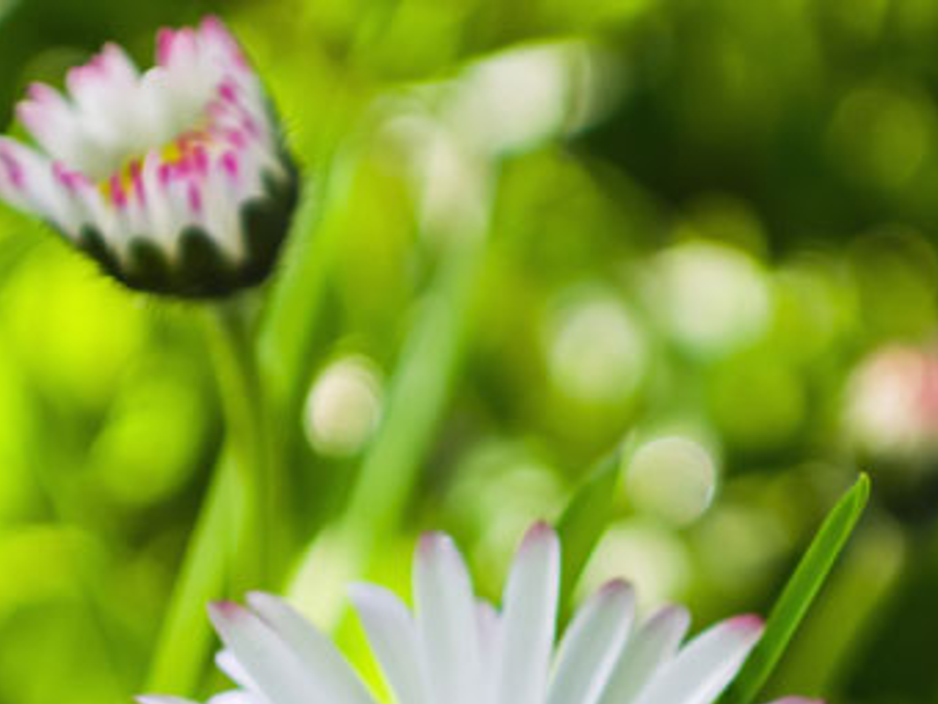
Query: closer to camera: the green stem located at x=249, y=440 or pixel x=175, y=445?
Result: the green stem located at x=249, y=440
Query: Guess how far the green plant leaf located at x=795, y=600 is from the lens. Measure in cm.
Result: about 8.3 cm
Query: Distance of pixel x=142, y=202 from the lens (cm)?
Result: about 9.1 cm
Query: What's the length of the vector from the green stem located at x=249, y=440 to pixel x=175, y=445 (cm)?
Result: about 3.7 cm
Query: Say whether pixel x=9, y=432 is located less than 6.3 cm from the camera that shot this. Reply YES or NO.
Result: NO
